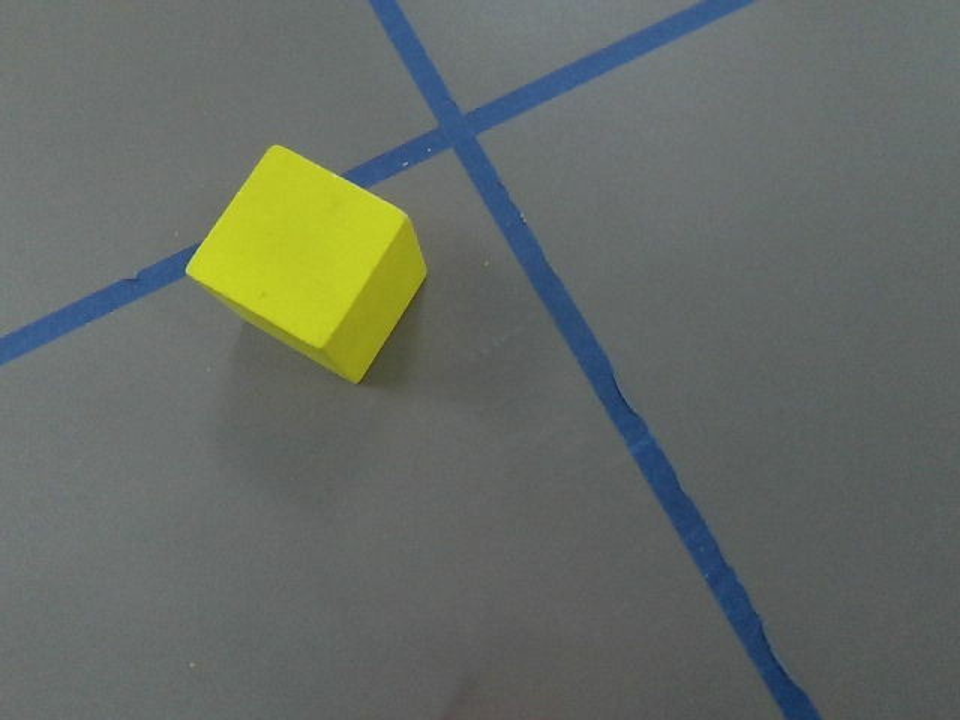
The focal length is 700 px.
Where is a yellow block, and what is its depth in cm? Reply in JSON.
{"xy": [308, 263], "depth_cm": 20.5}
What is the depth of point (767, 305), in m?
0.251
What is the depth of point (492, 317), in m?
0.252
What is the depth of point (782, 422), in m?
0.242
